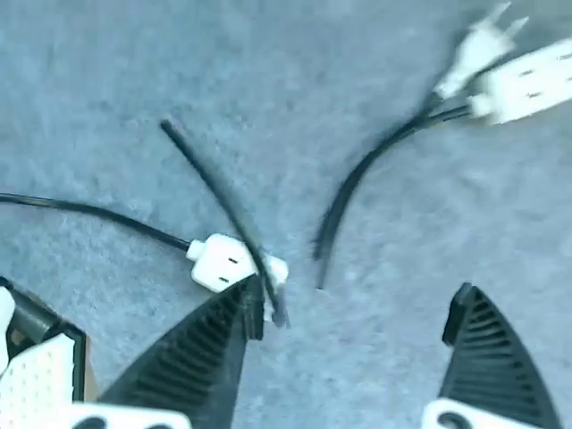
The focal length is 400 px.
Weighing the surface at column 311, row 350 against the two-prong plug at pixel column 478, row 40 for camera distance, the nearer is the two-prong plug at pixel column 478, row 40.
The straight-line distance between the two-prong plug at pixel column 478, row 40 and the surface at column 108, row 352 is 280mm.
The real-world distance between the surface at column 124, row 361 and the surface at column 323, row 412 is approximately 130mm.
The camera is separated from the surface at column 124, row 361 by 255mm.
